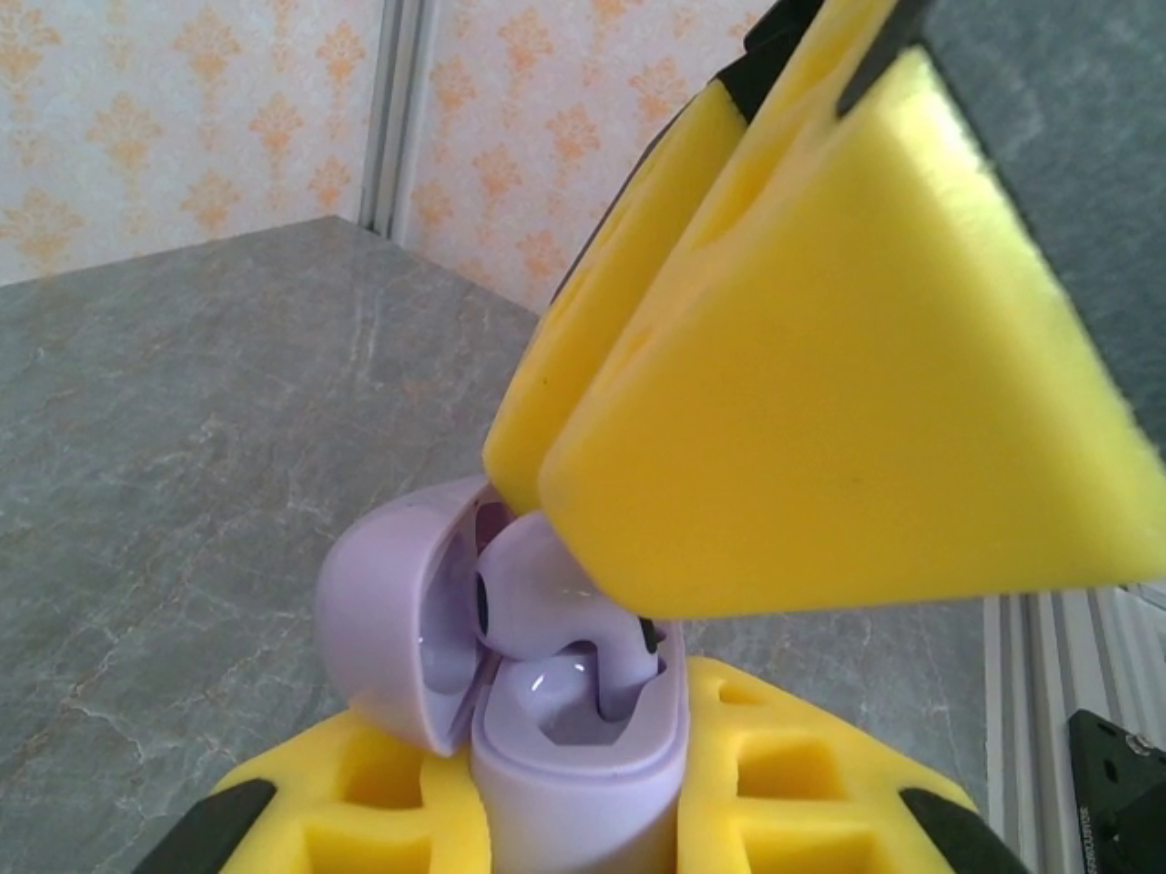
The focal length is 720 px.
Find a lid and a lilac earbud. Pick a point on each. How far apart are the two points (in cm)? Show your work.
Lid: pixel (403, 650), depth ≈ 5.9 cm
Lilac earbud: pixel (540, 605), depth ≈ 7.0 cm
Gap in the image plane ≈ 1.1 cm
Depth gap = 7.0 - 5.9 = 1.1 cm
Total distance = √(gap in the image plane² + depth gap²) = √(1.1² + 1.1²) = 1.6 cm
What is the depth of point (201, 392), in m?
0.467
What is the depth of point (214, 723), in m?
0.297
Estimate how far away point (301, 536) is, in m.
0.393
